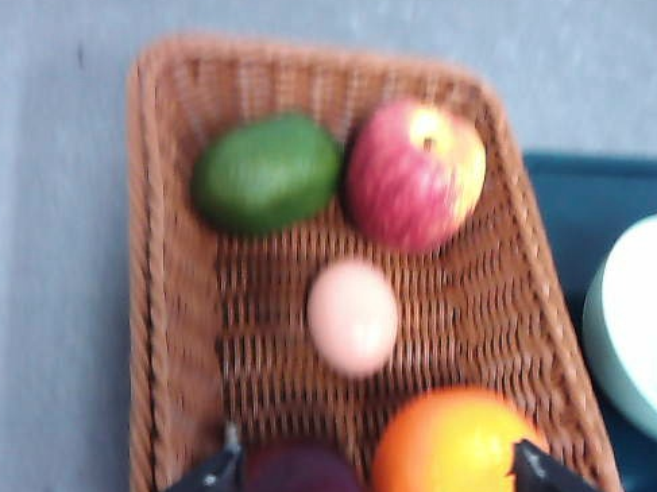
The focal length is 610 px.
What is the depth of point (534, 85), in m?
0.460
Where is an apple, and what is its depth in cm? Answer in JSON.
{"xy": [416, 171], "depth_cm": 29.1}
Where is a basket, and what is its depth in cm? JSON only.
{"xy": [221, 351], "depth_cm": 29.8}
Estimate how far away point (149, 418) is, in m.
0.227
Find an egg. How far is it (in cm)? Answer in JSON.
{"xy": [354, 320], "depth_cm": 28.4}
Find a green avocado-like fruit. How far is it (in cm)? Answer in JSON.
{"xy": [266, 175], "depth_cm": 28.6}
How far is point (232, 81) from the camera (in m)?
0.321
